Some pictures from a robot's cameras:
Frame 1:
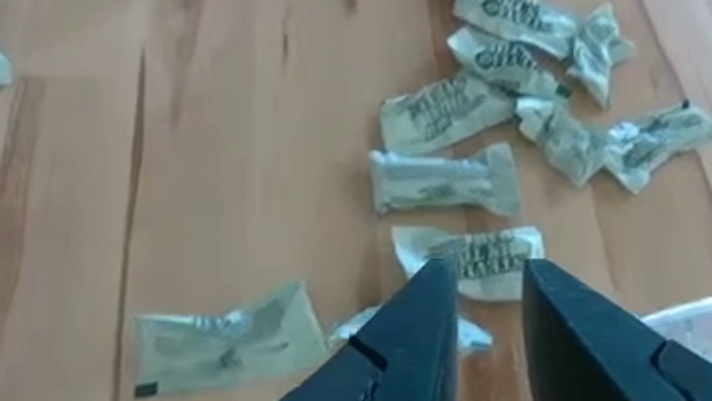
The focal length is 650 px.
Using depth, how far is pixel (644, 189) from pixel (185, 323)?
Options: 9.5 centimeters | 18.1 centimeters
18.1 centimeters
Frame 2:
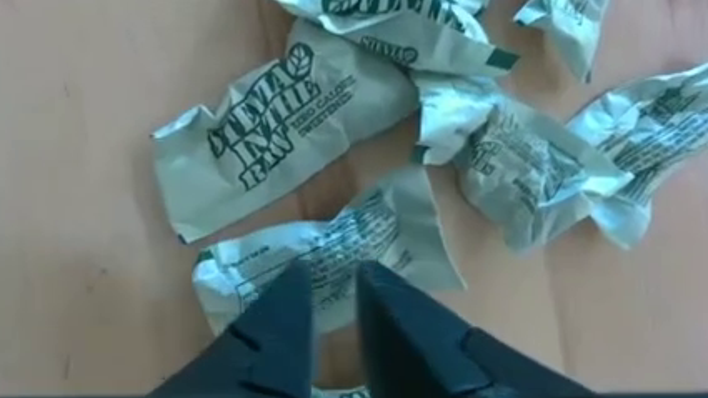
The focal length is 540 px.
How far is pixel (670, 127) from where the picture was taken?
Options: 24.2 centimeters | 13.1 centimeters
13.1 centimeters
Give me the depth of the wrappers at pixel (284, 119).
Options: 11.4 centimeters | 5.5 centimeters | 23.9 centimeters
11.4 centimeters
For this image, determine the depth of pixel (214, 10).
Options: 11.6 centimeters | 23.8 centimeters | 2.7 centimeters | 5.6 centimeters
11.6 centimeters
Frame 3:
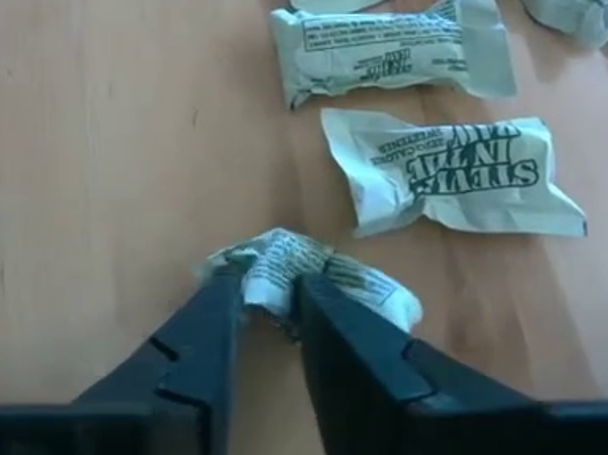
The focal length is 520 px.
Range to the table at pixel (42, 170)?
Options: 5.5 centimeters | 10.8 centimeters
10.8 centimeters
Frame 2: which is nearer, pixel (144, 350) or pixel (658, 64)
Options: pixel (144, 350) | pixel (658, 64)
pixel (144, 350)
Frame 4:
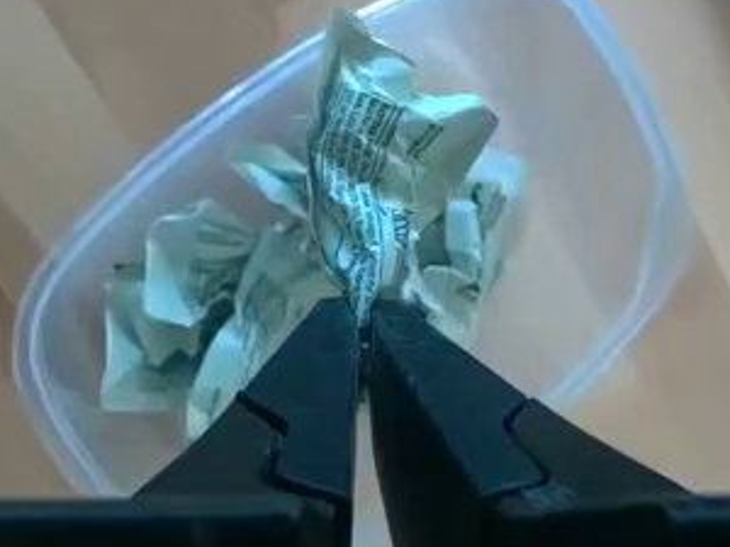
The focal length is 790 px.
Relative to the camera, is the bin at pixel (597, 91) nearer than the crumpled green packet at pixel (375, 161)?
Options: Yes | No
No
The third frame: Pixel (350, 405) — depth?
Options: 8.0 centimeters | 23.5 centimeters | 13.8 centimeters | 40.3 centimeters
8.0 centimeters
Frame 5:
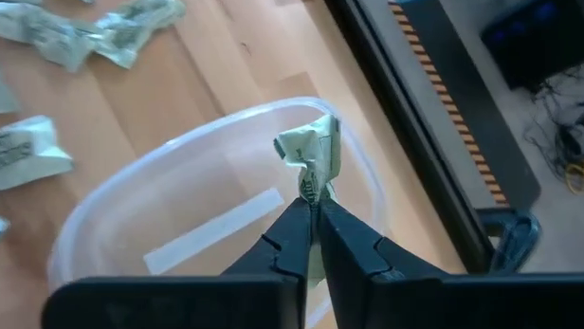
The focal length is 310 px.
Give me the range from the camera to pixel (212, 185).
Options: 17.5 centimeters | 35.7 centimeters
17.5 centimeters
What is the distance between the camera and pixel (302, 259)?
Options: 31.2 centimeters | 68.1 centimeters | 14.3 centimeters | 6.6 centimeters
6.6 centimeters
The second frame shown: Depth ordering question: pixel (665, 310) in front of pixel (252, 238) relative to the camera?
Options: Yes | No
No
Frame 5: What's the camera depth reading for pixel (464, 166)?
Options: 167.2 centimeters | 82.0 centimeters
167.2 centimeters
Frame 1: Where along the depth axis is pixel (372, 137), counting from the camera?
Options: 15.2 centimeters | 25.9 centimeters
25.9 centimeters
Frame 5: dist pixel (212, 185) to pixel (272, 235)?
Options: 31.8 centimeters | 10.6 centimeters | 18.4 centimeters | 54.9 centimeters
10.6 centimeters
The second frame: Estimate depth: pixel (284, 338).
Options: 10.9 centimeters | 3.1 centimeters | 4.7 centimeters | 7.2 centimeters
7.2 centimeters
